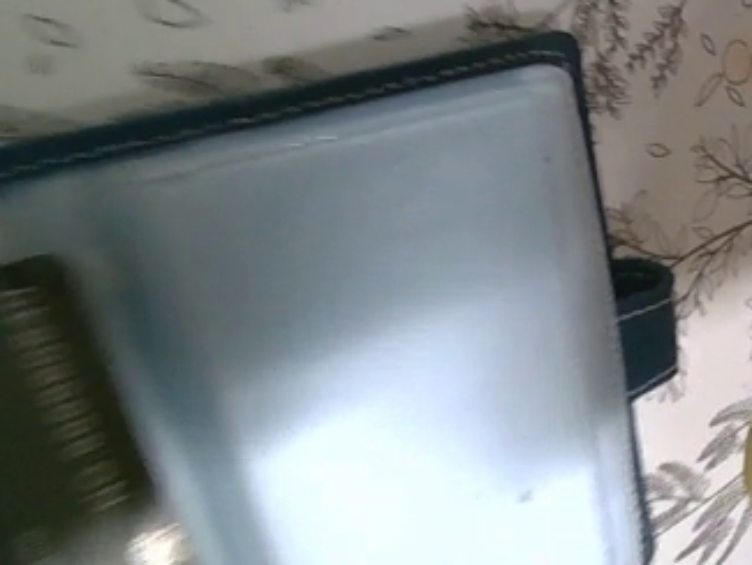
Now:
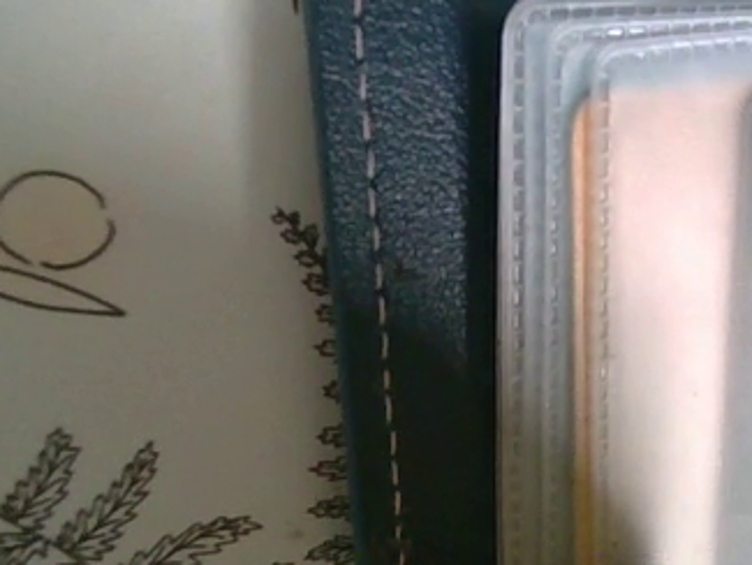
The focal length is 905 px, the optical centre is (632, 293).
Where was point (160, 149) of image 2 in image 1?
out of view
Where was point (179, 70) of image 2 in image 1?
out of view
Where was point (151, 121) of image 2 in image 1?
out of view
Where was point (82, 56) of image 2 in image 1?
out of view
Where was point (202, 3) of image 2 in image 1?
out of view
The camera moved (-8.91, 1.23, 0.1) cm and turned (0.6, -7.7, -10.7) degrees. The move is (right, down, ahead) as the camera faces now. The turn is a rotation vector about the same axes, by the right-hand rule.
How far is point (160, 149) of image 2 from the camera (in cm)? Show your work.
Same point in image 1: out of view, so can't triangulate
Estimated depth ≈ 6.6 cm
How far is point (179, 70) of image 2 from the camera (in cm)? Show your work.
Same point in image 1: out of view, so can't triangulate
Estimated depth ≈ 6.5 cm
